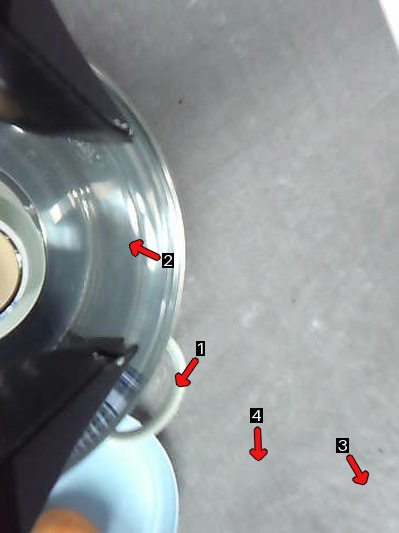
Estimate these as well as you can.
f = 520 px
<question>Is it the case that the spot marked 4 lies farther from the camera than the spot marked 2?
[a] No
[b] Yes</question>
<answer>[b]</answer>
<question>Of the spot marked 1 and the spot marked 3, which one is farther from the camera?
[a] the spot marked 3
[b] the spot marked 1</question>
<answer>[a]</answer>
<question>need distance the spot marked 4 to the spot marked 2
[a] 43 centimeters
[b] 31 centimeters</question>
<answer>[b]</answer>
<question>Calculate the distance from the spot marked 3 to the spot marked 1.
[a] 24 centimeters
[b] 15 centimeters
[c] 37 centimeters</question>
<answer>[c]</answer>
